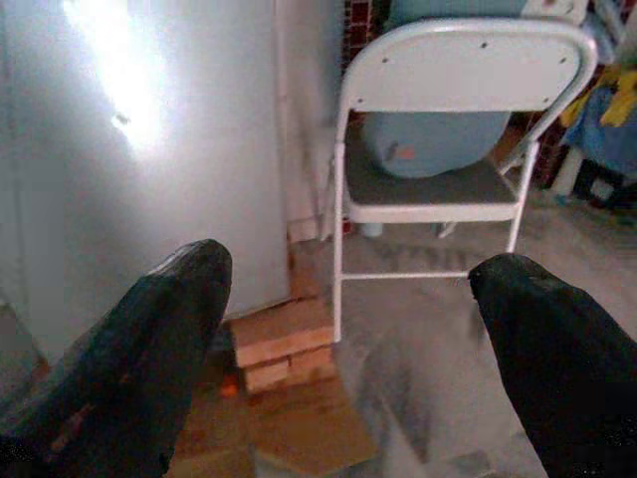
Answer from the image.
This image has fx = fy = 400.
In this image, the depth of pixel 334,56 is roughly 989 mm.
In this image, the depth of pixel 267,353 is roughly 806 mm.
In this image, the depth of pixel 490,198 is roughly 836 mm.
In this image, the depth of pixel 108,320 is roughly 64 mm.
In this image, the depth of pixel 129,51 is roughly 474 mm.
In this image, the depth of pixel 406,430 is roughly 836 mm.
